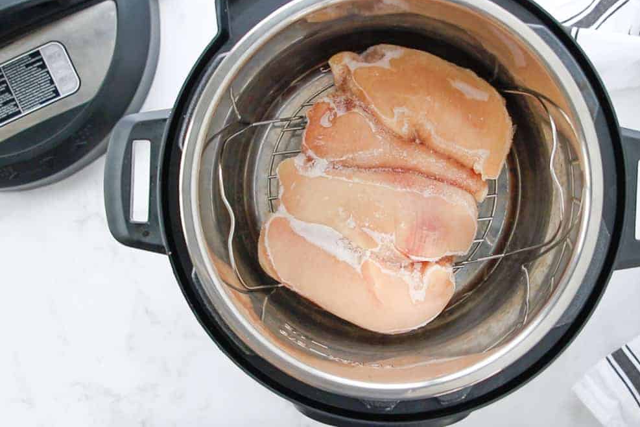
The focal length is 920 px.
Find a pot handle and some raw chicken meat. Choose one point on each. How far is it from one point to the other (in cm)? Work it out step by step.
Pot handle: at (125, 175), depth ≈ 56.5 cm
Raw chicken meat: at (386, 187), depth ≈ 56.9 cm
Gap in the image plane ≈ 16.0 cm
Depth gap = 56.9 - 56.5 = 0.4 cm
Distance = sqrt(gap in the image plane^2 + depth gap^2) = sqrt(16.0^2 + 0.4^2) = 16.0 cm
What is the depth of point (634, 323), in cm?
70.7
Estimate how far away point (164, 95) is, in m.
0.697
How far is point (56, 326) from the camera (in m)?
0.712
